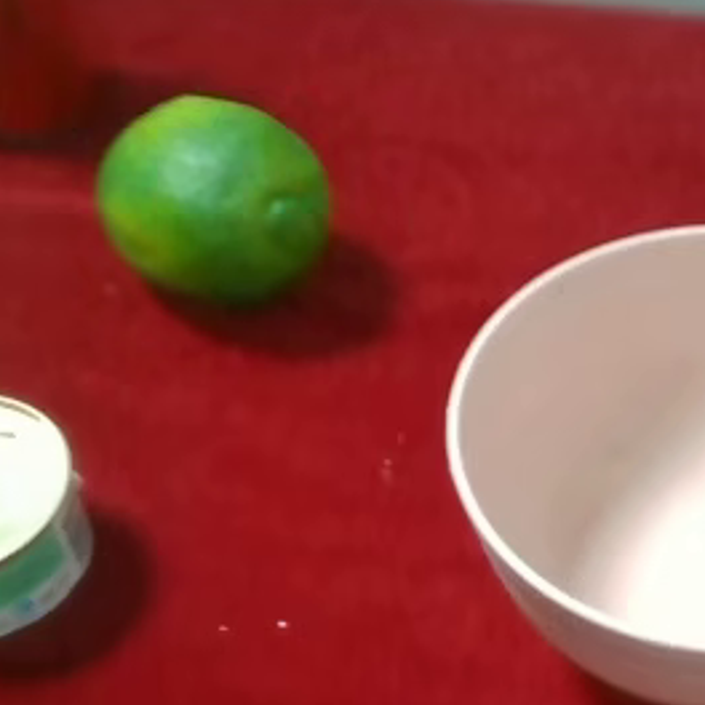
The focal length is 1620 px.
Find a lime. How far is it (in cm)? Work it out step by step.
Location: (214, 193)
Opposite edges: (101, 175), (327, 225)
Span in pixels = √((327 - 101)² + (225 - 175)²) = 231 px
True span ≈ 7.2 cm
Distance = focal length · true span / span in pixels = 1620 · 7.2 / 231 = 50.5 cm
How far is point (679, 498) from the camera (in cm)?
48.1
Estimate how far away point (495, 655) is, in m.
0.454
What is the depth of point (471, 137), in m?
0.606
